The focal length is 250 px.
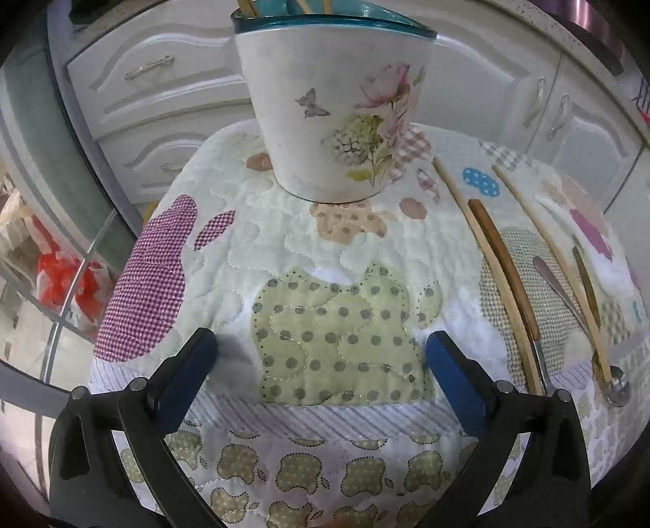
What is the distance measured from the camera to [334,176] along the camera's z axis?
0.464ft

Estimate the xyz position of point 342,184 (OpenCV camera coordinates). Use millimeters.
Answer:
(13, -50, 147)

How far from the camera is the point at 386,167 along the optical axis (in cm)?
14.8

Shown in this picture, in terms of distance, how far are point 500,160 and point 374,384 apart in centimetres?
27.6

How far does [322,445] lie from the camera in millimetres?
83

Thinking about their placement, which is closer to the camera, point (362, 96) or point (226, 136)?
point (362, 96)

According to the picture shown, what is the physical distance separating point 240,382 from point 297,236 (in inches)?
3.37

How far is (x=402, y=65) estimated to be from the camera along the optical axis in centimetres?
8.4

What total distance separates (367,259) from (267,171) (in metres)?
0.108

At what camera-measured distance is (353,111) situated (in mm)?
103

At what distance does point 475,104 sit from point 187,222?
42.5 centimetres

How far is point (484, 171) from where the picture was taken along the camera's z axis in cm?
19.8

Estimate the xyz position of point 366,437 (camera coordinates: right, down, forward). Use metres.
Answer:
(0.019, 0.071, 0.084)

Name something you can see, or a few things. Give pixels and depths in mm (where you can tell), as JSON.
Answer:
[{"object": "metal spoon", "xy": [557, 287]}, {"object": "red bag", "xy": [65, 276]}, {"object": "quilted cloth", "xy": [325, 308], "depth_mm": 118}, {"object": "brown-handled utensil", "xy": [514, 276], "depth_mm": 125}, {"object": "white floral cup", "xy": [336, 118], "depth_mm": 106}]

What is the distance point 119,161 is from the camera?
387 millimetres

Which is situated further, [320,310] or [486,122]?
[486,122]

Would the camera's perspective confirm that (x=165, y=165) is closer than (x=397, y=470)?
No

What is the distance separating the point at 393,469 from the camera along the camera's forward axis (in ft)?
0.247
